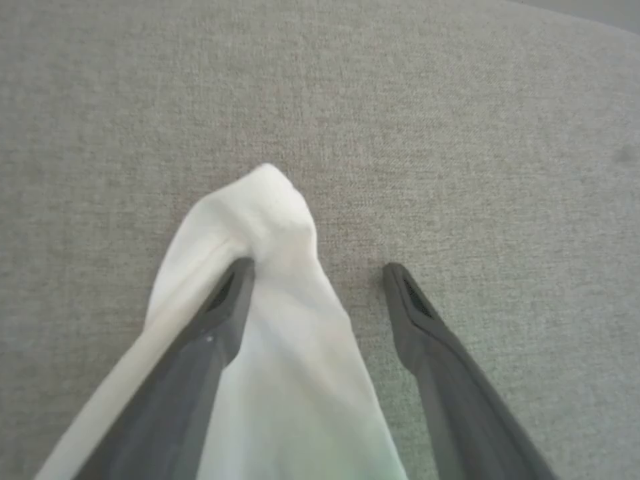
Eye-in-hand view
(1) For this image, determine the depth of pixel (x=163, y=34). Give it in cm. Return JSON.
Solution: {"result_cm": 11.7}
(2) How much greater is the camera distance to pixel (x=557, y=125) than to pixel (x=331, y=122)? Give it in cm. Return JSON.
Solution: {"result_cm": 2.2}
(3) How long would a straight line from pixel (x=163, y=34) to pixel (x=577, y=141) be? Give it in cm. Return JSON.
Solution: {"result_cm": 17.8}
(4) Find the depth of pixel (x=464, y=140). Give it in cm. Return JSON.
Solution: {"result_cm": 13.4}
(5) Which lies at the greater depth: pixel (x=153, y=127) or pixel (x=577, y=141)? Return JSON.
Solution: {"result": "pixel (x=577, y=141)"}
